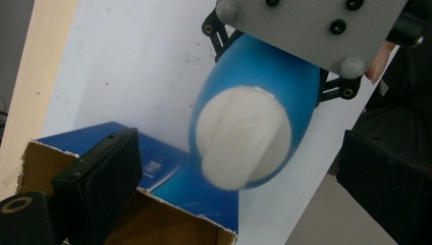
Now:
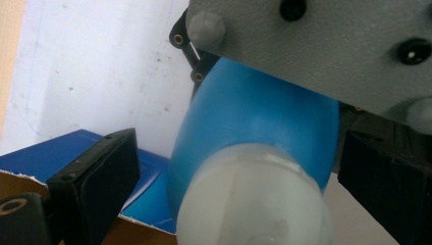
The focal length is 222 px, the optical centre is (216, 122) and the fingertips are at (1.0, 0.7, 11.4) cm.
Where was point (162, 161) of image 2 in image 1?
[185, 155]
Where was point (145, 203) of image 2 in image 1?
[171, 187]
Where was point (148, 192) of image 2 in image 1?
[173, 178]
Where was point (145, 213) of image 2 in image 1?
[171, 196]
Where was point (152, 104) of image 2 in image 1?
[178, 101]
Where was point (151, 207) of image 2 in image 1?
[176, 191]
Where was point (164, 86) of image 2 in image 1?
[191, 85]
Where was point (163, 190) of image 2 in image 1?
[186, 176]
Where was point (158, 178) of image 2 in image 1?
[182, 168]
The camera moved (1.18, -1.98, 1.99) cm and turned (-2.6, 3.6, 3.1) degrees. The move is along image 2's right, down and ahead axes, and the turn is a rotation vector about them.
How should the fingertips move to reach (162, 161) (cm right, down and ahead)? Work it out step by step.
Match in image 1: (185, 155)
Lens distortion: small
With the camera's turn undone = (185, 155) rotated by (2.6, -3.6, -3.1) degrees = (172, 147)
Parallax in y = 147 - 161 = -14 px
Pixels from centre = 147 - 122 = 25 px
Depth = (focal length * move down - pixels from centre * move ahead) / parallax = (222 * (-1.98) - 25 * 1.99) / (-14) = (-439.56 - 49.75) / (-14) = -489.31 / (-14) = 35.0 cm
Right of the camera = (x - centre x) * depth / focal length = (162 - 216) * 35.0 / 222 = -8.5 cm
Down from the camera = (y - centre y) * depth / focal length = (161 - 122) * 35.0 / 222 = 6.1 cm
From the fingertips = (right, down, depth) - fingertips = (-8.5, 6.1, 35.0) - (1.0, 0.7, 11.4) = (-9.5, 5.4, 23.6) cm
Is that point where the fingertips would close? no
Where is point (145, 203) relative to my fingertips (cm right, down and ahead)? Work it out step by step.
Match in image 1: (171, 187)
Lens distortion: small
With the camera's turn undone = (171, 187) rotated by (2.6, -3.6, -3.1) degrees = (160, 180)
Parallax in y = 180 - 203 = -23 px
Pixels from centre = 180 - 122 = 58 px
Depth = (focal length * move down - pixels from centre * move ahead) / parallax = (222 * (-1.98) - 58 * 1.99) / (-23) = (-439.56 - 115.42) / (-23) = -554.98 / (-23) = 24.1 cm
Right of the camera = (x - centre x) * depth / focal length = (145 - 216) * 24.1 / 222 = -7.7 cm
Down from the camera = (y - centre y) * depth / focal length = (203 - 122) * 24.1 / 222 = 8.8 cm
From the fingertips = (right, down, depth) - fingertips = (-7.7, 8.8, 24.1) - (1.0, 0.7, 11.4) = (-8.7, 8.1, 12.7) cm
Is that point where the fingertips would close? no
